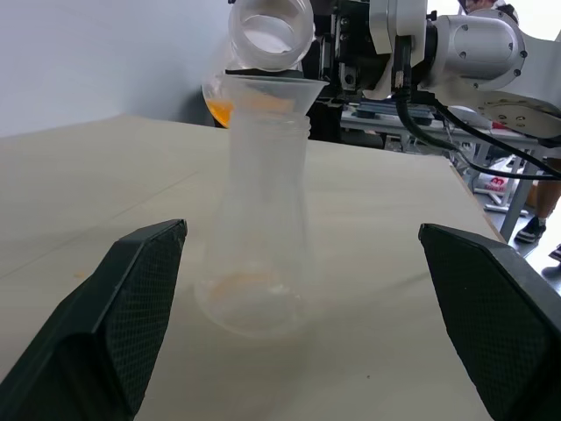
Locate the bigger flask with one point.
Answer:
(269,27)

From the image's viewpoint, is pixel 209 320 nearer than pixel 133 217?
Yes

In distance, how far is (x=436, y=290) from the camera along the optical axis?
92 millimetres

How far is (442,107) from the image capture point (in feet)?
0.877

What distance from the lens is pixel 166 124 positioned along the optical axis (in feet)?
2.726

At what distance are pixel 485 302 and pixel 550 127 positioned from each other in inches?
11.06

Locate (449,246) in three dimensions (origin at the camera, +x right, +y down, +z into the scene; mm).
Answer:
(42, 9, 86)

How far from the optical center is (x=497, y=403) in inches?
2.59

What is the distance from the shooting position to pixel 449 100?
0.877 feet

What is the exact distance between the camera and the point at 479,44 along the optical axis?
0.745ft

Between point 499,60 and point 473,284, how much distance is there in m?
0.225

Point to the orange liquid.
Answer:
(219,108)

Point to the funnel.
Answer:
(269, 96)

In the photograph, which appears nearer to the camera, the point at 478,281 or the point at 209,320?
the point at 478,281

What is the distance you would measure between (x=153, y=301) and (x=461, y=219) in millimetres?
446

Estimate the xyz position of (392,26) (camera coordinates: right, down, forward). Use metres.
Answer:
(0.065, -0.108, 0.199)

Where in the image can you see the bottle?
(257, 255)

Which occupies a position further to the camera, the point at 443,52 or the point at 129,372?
the point at 443,52

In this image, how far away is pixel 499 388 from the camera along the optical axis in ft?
0.216

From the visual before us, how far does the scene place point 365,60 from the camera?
0.225m
